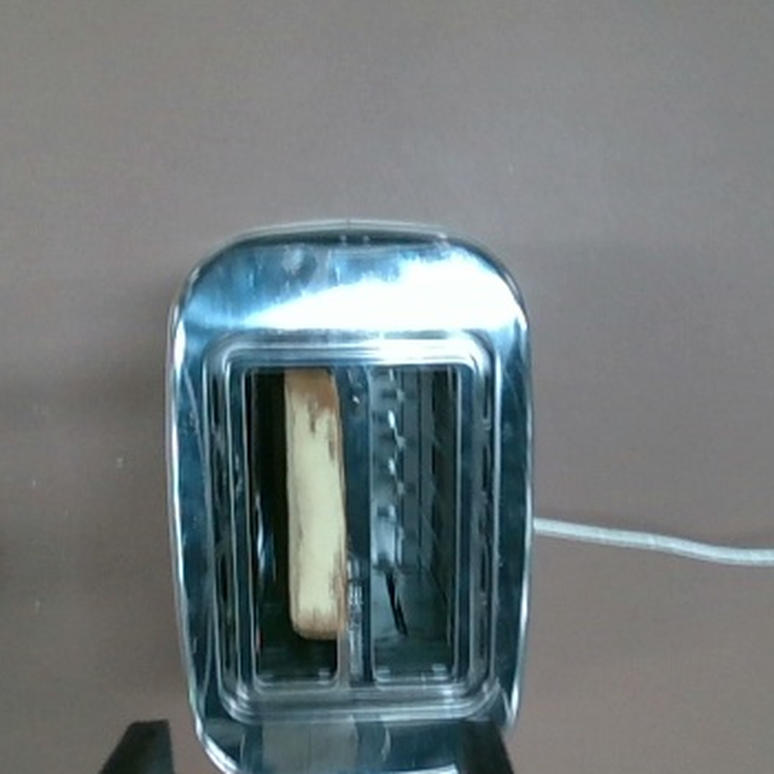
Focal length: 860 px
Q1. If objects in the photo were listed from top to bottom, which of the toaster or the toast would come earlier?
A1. The toast.

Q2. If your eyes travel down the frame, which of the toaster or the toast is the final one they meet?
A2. The toaster.

